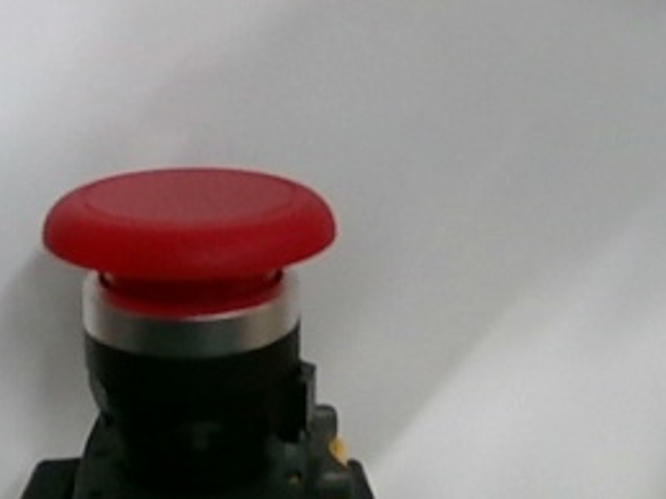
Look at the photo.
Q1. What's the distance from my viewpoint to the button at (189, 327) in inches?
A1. 5 inches

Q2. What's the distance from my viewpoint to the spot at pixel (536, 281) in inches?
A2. 7 inches

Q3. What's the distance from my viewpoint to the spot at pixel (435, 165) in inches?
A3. 7 inches

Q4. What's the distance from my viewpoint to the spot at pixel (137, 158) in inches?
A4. 7 inches

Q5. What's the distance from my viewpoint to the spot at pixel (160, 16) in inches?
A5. 6 inches

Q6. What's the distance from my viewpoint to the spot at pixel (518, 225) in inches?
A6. 7 inches

